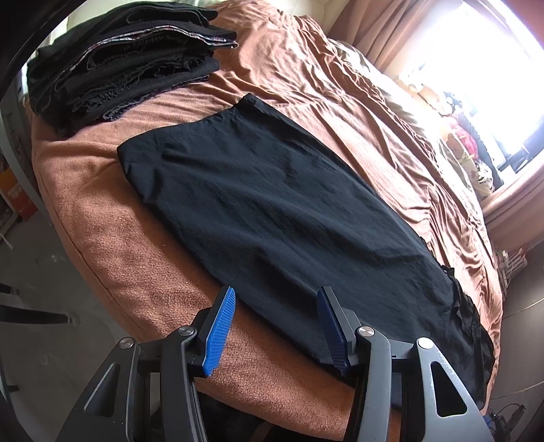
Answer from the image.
Q: How far is the rust-brown bed cover at <112, 258> to the surface at <322, 344> in millimetres?
A: About 181 millimetres
Q: How far is the surface at <174, 185> to the surface at <152, 169> in millimetres?
A: About 32 millimetres
Q: How far is the surface at <151, 370> to the surface at <115, 175> in millimetres?
A: About 179 millimetres
Q: How far is the surface at <164, 115> to the surface at <196, 134> in millimetres?
A: About 69 millimetres
Q: depth from camera for the surface at <115, 175>
Give it in millimetres.
A: About 154 millimetres
Q: Is it the rust-brown bed cover at <112, 258> or the surface at <174, 185> that's closer to the camera?
A: The rust-brown bed cover at <112, 258>
Q: I'd like the distance from the camera to the surface at <322, 344>. Give it in millimetres.
A: About 152 millimetres
